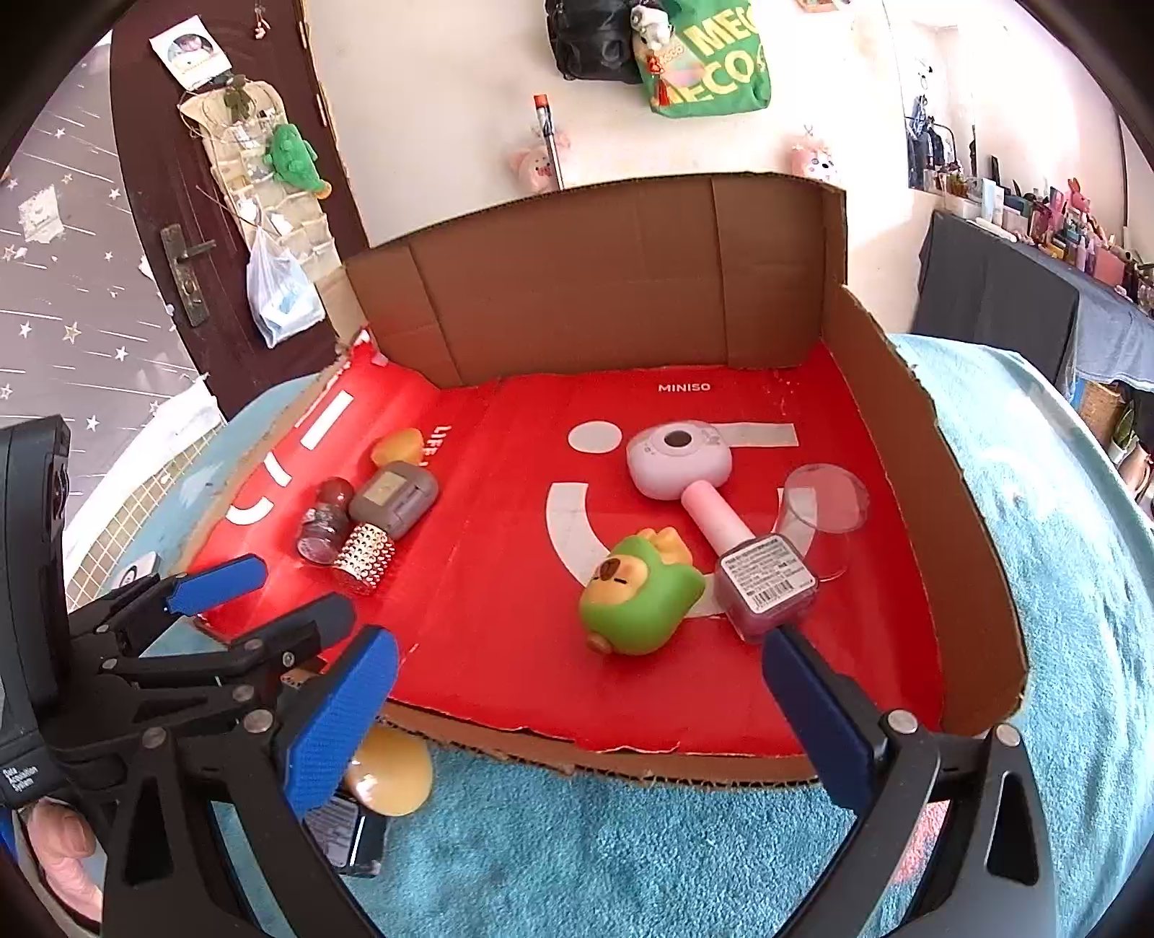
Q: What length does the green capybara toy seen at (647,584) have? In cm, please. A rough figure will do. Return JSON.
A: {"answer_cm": 5}
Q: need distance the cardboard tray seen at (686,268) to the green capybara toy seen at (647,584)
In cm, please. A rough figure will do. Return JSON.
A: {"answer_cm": 21}
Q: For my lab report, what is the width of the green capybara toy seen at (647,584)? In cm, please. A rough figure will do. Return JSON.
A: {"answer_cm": 3}
